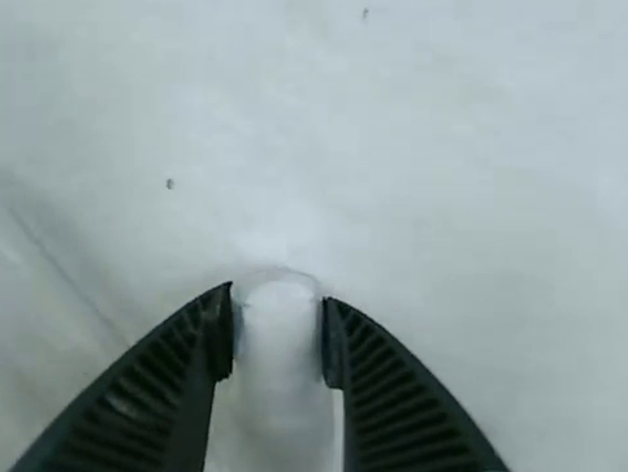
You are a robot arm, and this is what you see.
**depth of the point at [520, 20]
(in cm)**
Around 11.6 centimeters.

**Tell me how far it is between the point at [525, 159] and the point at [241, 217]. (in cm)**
Approximately 6.2 centimeters.

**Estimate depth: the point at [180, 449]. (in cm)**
About 9.5 centimeters from the camera.

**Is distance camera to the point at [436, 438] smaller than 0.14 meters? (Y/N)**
Y

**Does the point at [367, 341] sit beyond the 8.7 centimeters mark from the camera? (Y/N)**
Y

